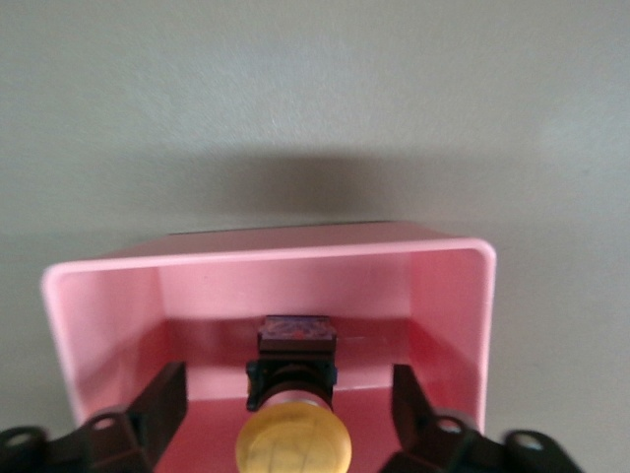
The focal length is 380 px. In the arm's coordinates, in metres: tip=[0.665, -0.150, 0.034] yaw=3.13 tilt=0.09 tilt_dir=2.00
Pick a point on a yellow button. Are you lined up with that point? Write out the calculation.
Yellow button: pixel (289, 438)
Where the gripper would land: (292, 376)
Gap right in the image: about 0.000 m
Gap up in the image: about 0.008 m, ignoring height (the point only appears below the landing spot because of the viewpoint)
Image right, in the arm's axes = (cos(yaw), sin(yaw)) = (cos(3.13), sin(3.13)) = (-1.000, 0.012)
Image up, in the arm's axes = (-sin(yaw), cos(yaw)) = (-0.012, -1.000)
Move = gap right * image right + gap up * image up = 0.000 * (-1.000, 0.012) + 0.008 * (-0.012, -1.000) = (0.000, -0.008) m
New position = tip + move = (0.665, -0.150) + (0.000, -0.008) = (0.665, -0.158) m
Distance to move = sqrt(0.000^2 + (-0.008)^2) = 0.008 m
Lined up (within 0.02 m)? 0.008 < 0.02, so yes
